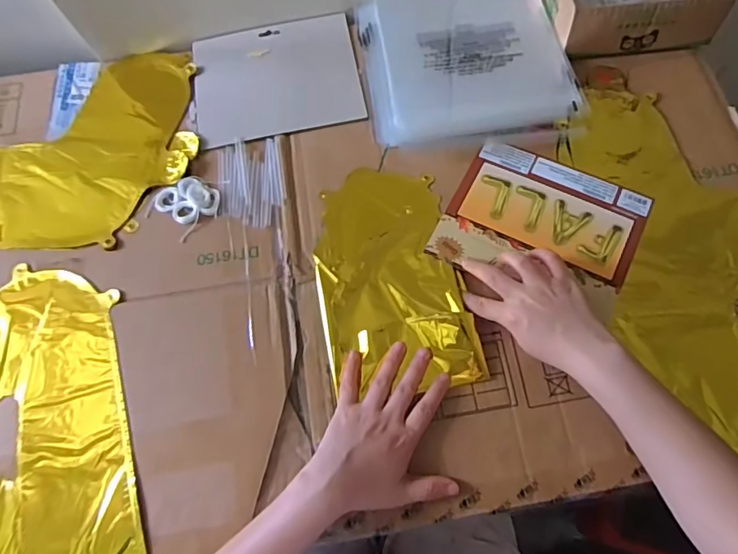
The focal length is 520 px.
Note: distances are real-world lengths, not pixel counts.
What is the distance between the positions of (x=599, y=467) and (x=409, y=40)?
51.1 cm

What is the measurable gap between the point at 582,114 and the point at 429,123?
0.553ft

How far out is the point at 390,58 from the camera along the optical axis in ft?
2.018

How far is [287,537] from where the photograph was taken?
421 mm

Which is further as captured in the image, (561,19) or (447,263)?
(561,19)

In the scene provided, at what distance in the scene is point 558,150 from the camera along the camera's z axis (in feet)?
1.857

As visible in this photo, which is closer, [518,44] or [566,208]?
[566,208]

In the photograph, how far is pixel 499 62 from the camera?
1.968 ft

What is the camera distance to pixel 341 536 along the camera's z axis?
1.549 ft

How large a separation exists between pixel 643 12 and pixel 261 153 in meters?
0.453

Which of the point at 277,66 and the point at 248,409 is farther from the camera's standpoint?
the point at 277,66

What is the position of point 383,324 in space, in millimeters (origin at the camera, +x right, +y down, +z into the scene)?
(15, 48, 521)

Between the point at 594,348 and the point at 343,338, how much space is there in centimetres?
23.6

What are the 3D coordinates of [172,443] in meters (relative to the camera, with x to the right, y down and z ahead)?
(-0.183, 0.155, 0.503)

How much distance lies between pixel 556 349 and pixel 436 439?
139 millimetres

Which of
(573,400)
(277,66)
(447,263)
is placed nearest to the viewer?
(573,400)

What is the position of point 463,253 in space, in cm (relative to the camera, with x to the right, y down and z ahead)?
(9.8, -2.4, 52.7)

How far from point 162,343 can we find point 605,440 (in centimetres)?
44.0

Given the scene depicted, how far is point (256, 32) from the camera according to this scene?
0.668 m

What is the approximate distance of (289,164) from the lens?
59.7 cm

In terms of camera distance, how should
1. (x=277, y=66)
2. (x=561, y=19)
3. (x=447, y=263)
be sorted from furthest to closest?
(x=277, y=66) > (x=561, y=19) > (x=447, y=263)

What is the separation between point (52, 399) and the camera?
21.06 inches

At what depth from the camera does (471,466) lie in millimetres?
472
